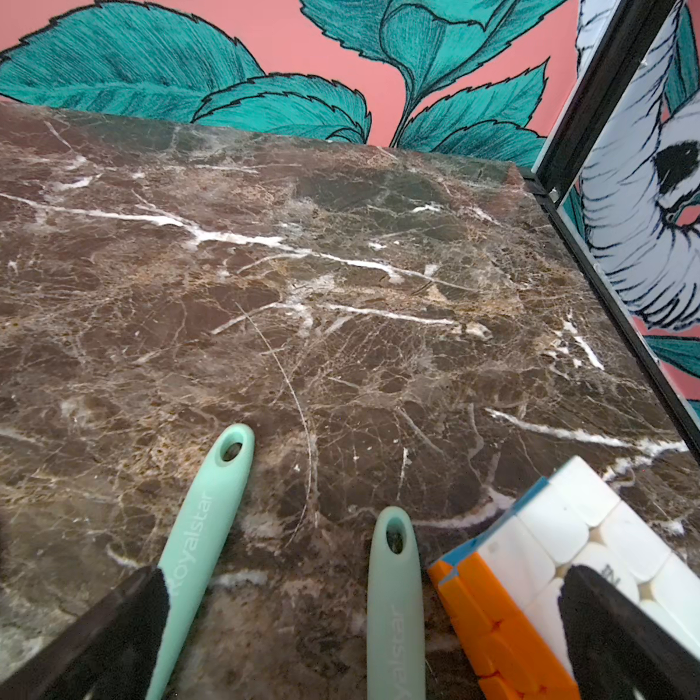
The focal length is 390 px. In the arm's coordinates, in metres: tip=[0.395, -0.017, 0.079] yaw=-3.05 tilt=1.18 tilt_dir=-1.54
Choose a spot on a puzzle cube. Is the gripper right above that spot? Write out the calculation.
Puzzle cube: at (594, 527)
Where the gripper would land: (337, 632)
Offset right in the image ≈ 0.076 m
Offset up in the image ≈ 0.021 m
Image right, in the arm's axes = (cos(yaw), sin(yaw)) = (cos(-3.05), sin(-3.05)) = (-0.996, -0.091)
Image up, in the arm's axes = (-sin(yaw), cos(yaw)) = (0.091, -0.996)
Move = offset right × image right + offset up × image up = 0.076 × (-0.996, -0.091) + 0.021 × (0.091, -0.996) = (-0.074, -0.028) m
Goal = tip + move = (0.395, -0.017) + (-0.074, -0.028) = (0.321, -0.045) m
Length of the move = √((-0.074)² + (-0.028)²) = 0.079 m
Lined up (within 0.02 m)? 0.079 ≥ 0.02, so no
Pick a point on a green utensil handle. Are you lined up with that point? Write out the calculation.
Green utensil handle: at (393, 613)
Where the gripper would land: (337, 632)
Offset right in the image ≈ 0.019 m
Offset up in the image ≈ 0.004 m
Image right, in the arm's axes = (cos(yaw), sin(yaw)) = (cos(-3.05), sin(-3.05)) = (-0.996, -0.091)
Image up, in the arm's axes = (-sin(yaw), cos(yaw)) = (0.091, -0.996)
Move = offset right × image right + offset up × image up = 0.019 × (-0.996, -0.091) + 0.004 × (0.091, -0.996) = (-0.019, -0.006) m
Goal = tip + move = (0.395, -0.017) + (-0.019, -0.006) = (0.376, -0.023) m
Length of the move = √((-0.019)² + (-0.006)²) = 0.01992 m
Lined up (within 0.02 m)? 0.01992 < 0.02, so yes
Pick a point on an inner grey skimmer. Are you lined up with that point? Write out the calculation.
Inner grey skimmer: at (202, 532)
Where the gripper would land: (337, 632)
Offset right in the image ≈ -0.053 m
Offset up in the image ≈ 0.026 m
Image right, in the arm's axes = (cos(yaw), sin(yaw)) = (cos(-3.05), sin(-3.05)) = (-0.996, -0.091)
Image up, in the arm's axes = (-sin(yaw), cos(yaw)) = (0.091, -0.996)
Move = offset right × image right + offset up × image up = -0.053 × (-0.996, -0.091) + 0.026 × (0.091, -0.996) = (0.055, -0.021) m
Goal = tip + move = (0.395, -0.017) + (0.055, -0.021) = (0.450, -0.038) m
Length of the move = √(0.055² + (-0.021)²) = 0.059 m
Lined up (within 0.02 m)? 0.059 ≥ 0.02, so no
